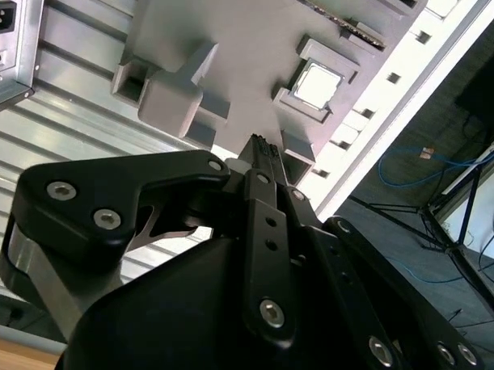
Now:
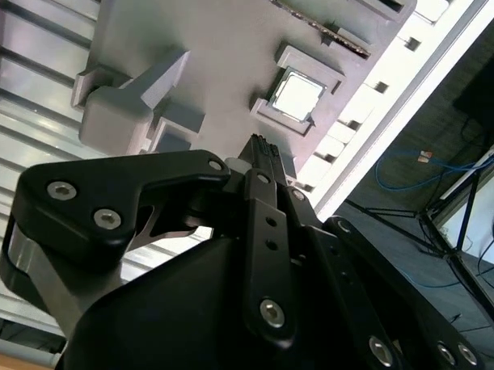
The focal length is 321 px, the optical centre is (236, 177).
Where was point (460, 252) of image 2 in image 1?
[462, 246]
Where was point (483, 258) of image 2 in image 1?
[484, 253]
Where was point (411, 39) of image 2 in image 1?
[422, 33]
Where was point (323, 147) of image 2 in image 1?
[339, 134]
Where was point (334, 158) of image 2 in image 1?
[348, 145]
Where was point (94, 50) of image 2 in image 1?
[129, 43]
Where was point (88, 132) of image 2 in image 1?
[148, 109]
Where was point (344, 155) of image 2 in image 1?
[356, 144]
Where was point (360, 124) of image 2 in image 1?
[373, 113]
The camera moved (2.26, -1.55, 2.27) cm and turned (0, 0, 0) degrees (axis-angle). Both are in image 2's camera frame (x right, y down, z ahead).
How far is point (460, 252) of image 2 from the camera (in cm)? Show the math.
Same point in image 1: (462, 246)
Lens distortion: small
Corrected for the turn = (462, 246) rotated by (0, 0, 0) degrees = (462, 246)
Disparity in y = 246 - 252 = -6 px, too small to triangulate
Estimated depth ≈ 103.7 cm
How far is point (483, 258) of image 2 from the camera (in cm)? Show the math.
Same point in image 1: (484, 253)
Lens distortion: small
Corrected for the turn = (484, 253) rotated by (0, 0, 0) degrees = (484, 253)
Disparity in y = 253 - 258 = -5 px, too small to triangulate
Estimated depth ≈ 133.7 cm
